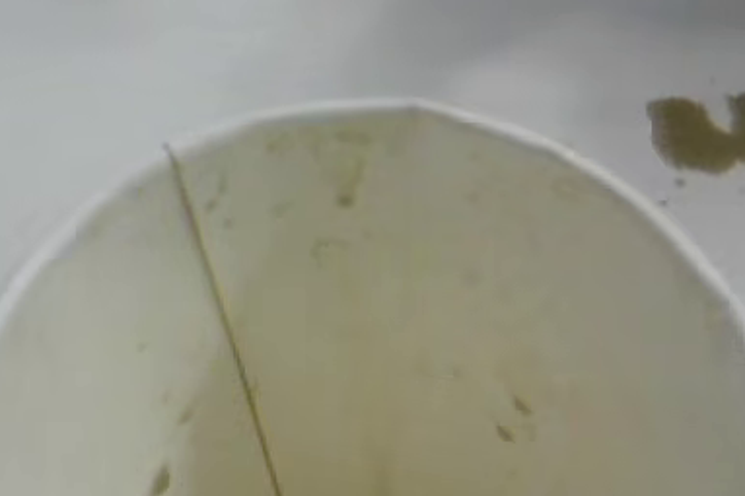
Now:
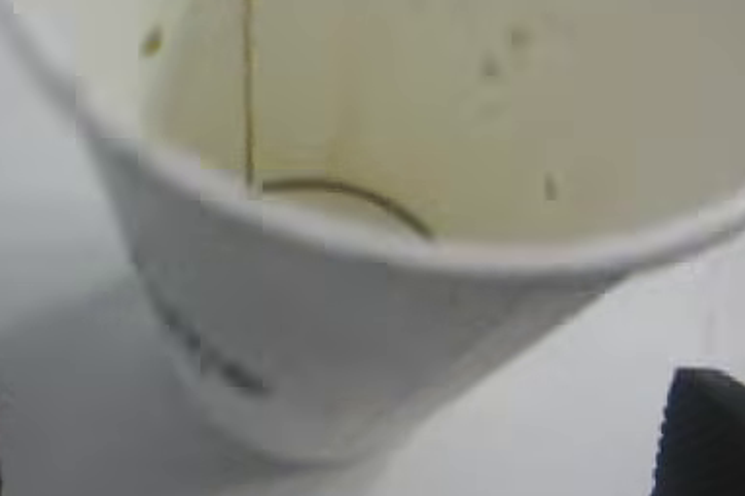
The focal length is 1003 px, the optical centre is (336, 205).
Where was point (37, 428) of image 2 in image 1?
out of view
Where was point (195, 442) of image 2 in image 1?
out of view
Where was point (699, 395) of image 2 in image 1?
on the gripper
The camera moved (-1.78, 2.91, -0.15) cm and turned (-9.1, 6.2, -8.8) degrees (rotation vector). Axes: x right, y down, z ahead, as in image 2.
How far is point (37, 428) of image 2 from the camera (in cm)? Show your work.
Match in image 1: out of view, so can't triangulate
Estimated depth: about 22.3 cm
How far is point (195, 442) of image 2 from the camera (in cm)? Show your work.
Match in image 1: out of view, so can't triangulate
Estimated depth: about 22.4 cm
